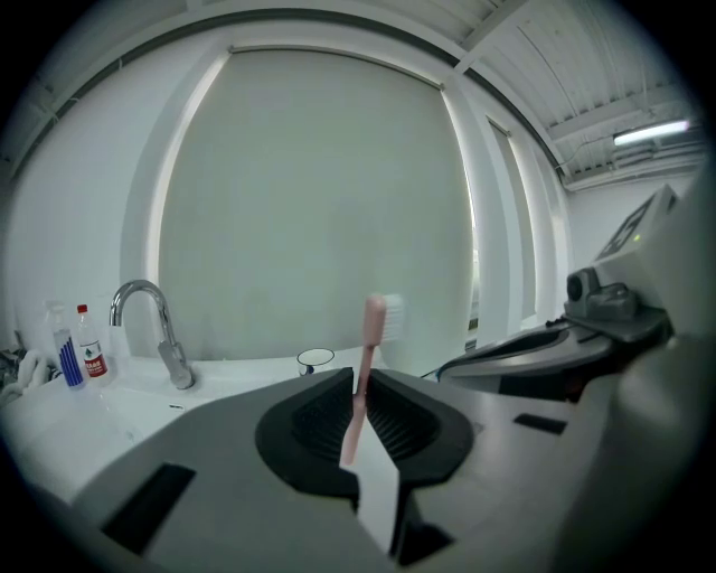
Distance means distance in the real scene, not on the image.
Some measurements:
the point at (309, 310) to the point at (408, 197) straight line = 0.668 meters
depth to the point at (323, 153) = 0.576 meters
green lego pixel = Can't see any green lego
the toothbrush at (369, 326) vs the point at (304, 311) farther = The point at (304, 311)
